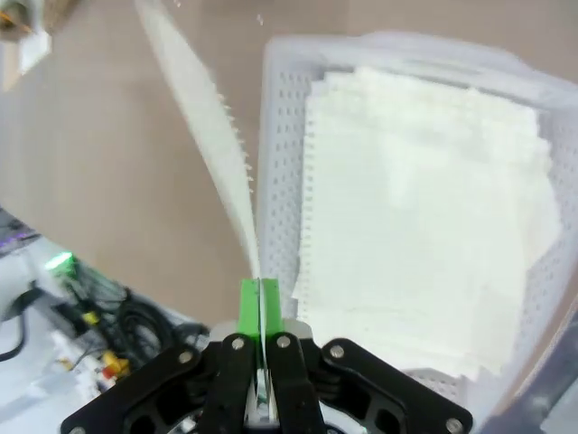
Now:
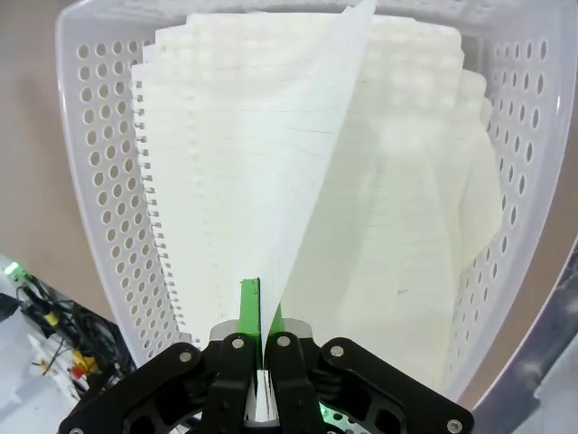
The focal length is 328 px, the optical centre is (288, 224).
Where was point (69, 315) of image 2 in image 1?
[111, 315]
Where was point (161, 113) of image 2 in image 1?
[328, 138]
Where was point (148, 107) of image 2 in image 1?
[318, 131]
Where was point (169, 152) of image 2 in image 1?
[329, 169]
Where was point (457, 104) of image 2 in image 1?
[532, 159]
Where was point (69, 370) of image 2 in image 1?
[97, 370]
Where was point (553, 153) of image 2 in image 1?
out of view
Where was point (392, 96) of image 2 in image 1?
[495, 150]
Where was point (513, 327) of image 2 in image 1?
[551, 320]
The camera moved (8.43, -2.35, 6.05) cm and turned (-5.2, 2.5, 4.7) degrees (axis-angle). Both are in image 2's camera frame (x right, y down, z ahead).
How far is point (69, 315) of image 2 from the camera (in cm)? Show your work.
Match in image 1: (111, 315)
Lens distortion: too large to triangulate
Estimated depth: about 70.9 cm
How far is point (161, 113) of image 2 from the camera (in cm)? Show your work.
Match in image 1: (328, 138)
Lens distortion: too large to triangulate
Estimated depth: about 16.8 cm
